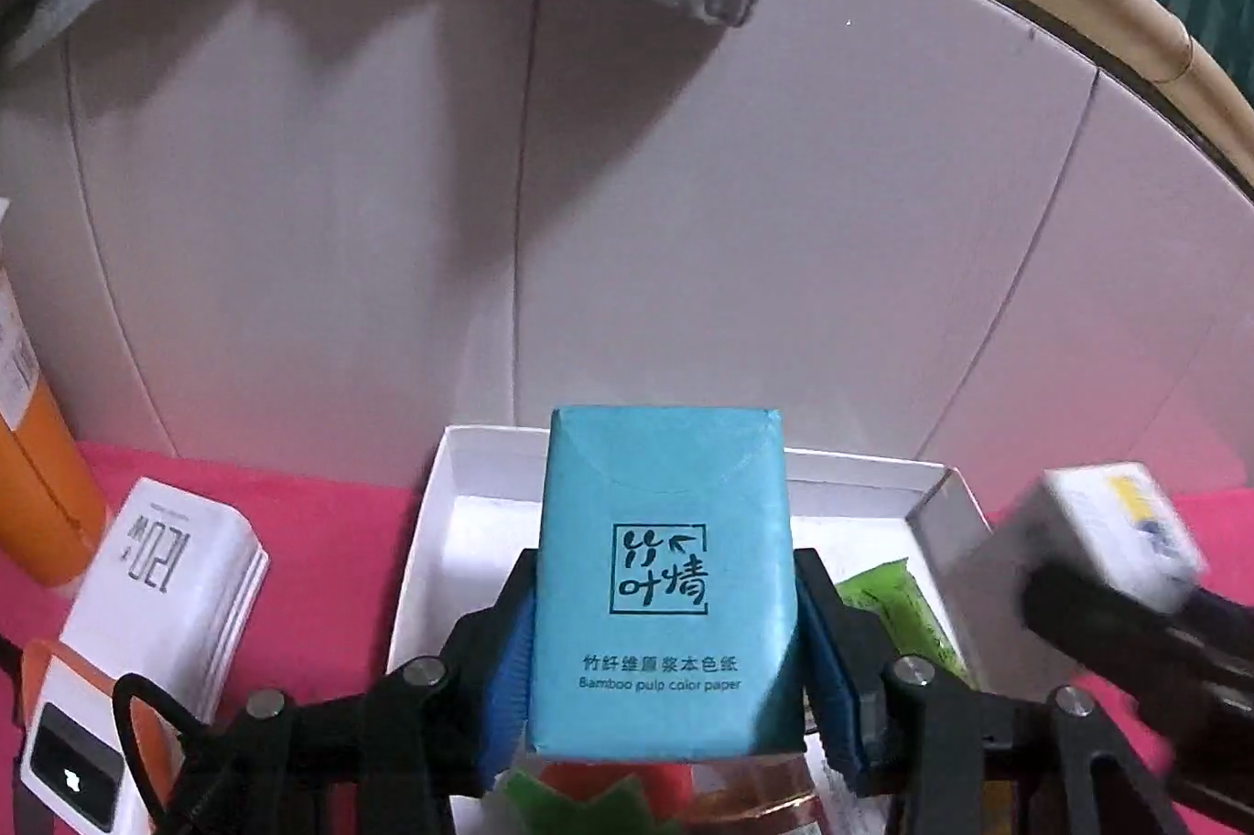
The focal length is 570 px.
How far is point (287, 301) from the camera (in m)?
0.173
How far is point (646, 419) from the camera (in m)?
0.119
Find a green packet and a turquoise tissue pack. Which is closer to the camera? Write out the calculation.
Green packet: pixel (885, 590), depth ≈ 21.6 cm
Turquoise tissue pack: pixel (666, 582), depth ≈ 10.0 cm
Depths: 10.0 < 21.6
Answer: turquoise tissue pack
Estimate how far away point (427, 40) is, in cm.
12.4
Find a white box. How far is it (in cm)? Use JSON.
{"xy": [1104, 519], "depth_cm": 11.6}
